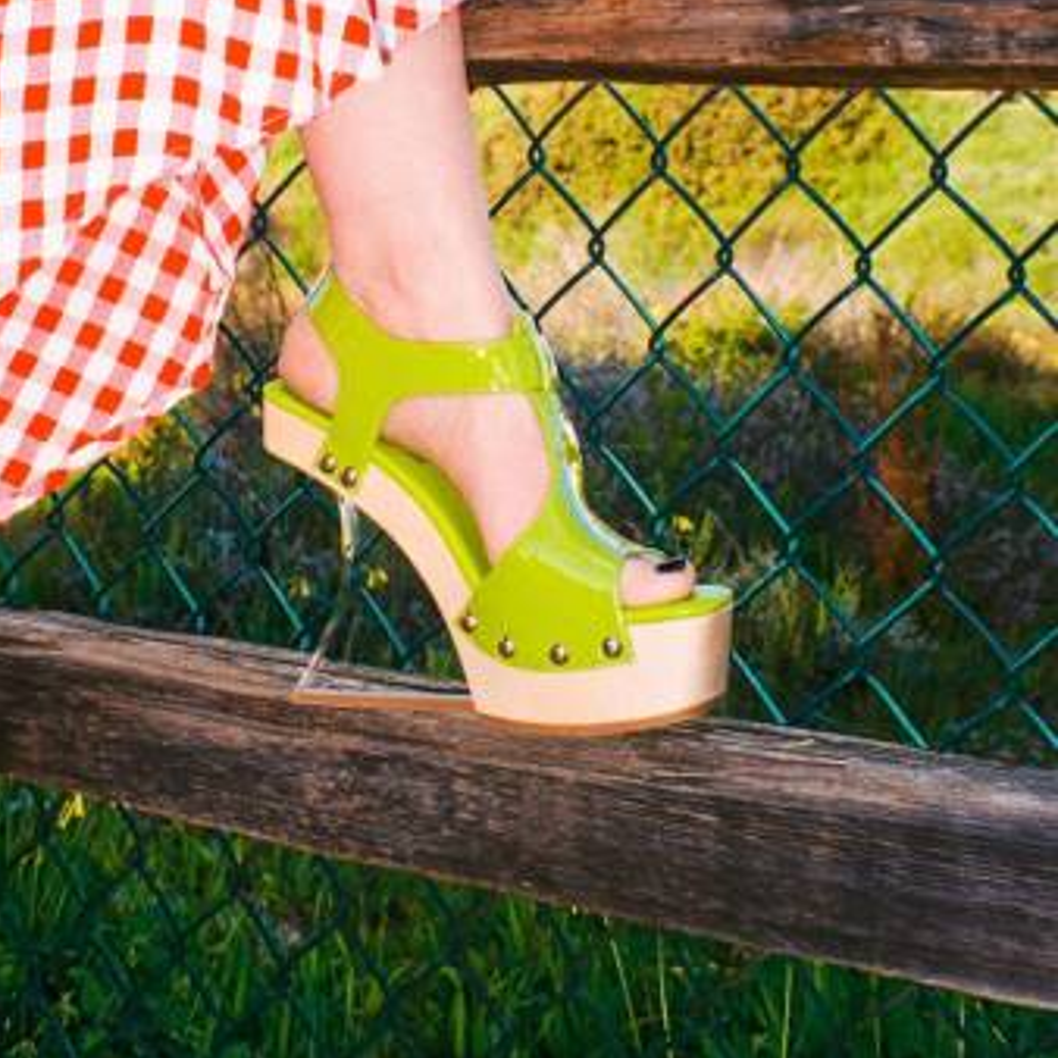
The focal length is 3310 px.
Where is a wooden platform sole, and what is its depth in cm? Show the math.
Position in the image: (496, 683)
Endpoints: (264, 446), (690, 715)
Span in the image = √((690 - 264)² + (715 - 446)²) = 504 px
Real span ≈ 22.7 cm
Distance = focal length · real span / span in the image = 3310 · 22.7 / 504 = 149.1 cm
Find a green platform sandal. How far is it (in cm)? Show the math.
Position in the image: (539, 580)
Endpoints: (308, 298), (671, 718)
Span in the image = √((671 - 308)² + (718 - 298)²) = 555 px
Real span ≈ 25.4 cm
Distance = focal length · real span / span in the image = 3310 · 25.4 / 555 = 151.5 cm
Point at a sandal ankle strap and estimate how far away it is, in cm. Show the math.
Position in the image: (408, 370)
Endpoints: (339, 377), (549, 355)
Span in the image = √((549 - 339)² + (377 - 355)²) = 211 px
Real span ≈ 9.9 cm
Distance = focal length · real span / span in the image = 3310 · 9.9 / 211 = 155.3 cm
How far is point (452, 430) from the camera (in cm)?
154.1
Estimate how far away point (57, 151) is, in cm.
140.8
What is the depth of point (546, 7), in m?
1.589
